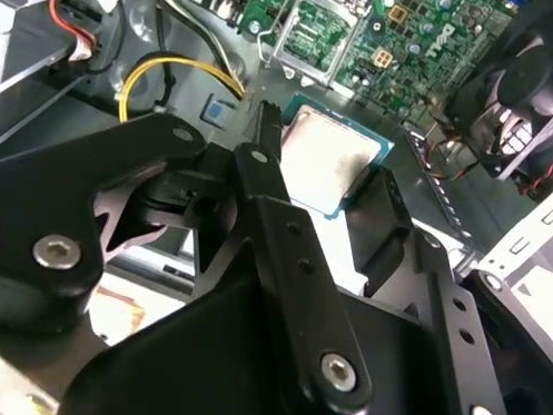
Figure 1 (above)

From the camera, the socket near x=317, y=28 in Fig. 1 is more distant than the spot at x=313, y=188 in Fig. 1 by 6.1 inches.
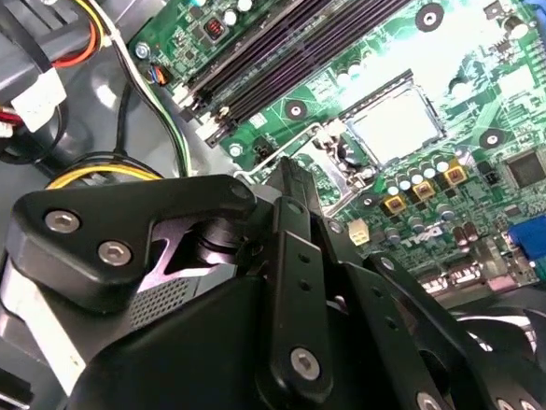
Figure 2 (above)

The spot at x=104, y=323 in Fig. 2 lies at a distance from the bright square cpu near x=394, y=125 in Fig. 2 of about 6.7 inches.
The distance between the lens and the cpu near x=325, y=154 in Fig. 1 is 5.9 inches.
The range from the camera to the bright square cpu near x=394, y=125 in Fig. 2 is 7.6 inches.
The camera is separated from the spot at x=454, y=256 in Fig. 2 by 10.0 inches.
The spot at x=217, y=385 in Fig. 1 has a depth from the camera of 2.5 inches.
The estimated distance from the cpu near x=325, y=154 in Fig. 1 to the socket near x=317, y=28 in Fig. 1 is 7.7 inches.
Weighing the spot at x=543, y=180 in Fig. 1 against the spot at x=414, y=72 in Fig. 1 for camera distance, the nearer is the spot at x=543, y=180 in Fig. 1.
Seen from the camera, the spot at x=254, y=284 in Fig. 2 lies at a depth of 3.4 inches.
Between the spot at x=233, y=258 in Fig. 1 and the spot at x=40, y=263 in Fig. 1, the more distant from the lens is the spot at x=233, y=258 in Fig. 1.
